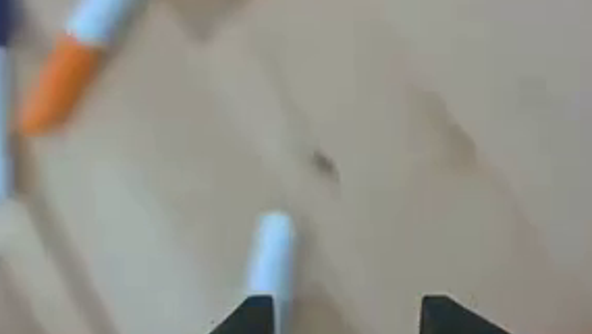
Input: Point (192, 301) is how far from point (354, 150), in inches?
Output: I'd say 2.6 in.
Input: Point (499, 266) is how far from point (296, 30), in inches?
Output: I'd say 3.1 in.
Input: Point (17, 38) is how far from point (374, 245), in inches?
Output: I'd say 5.6 in.
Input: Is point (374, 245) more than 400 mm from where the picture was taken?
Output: nope
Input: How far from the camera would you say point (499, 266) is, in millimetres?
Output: About 156 mm.
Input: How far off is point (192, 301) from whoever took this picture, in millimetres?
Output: I'd estimate 196 mm.
